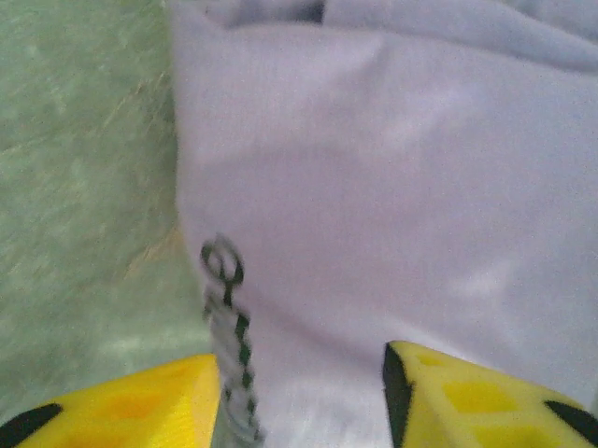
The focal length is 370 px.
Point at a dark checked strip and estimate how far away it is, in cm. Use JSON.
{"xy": [227, 327], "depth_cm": 16.1}
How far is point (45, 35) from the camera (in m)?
0.117
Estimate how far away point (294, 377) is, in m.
0.169
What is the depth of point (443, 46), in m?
0.152
